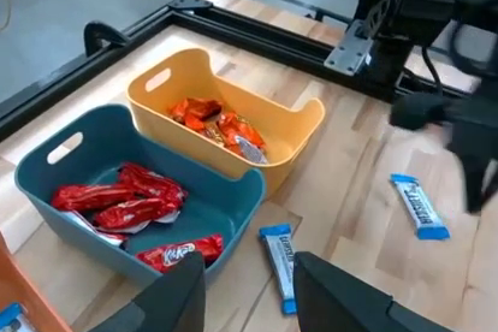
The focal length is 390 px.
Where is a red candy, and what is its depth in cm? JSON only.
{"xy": [76, 197], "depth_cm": 38.4}
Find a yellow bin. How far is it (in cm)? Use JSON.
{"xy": [181, 79], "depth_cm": 50.2}
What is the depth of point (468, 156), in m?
0.355
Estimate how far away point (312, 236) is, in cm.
42.1
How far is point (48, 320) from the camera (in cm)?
30.1
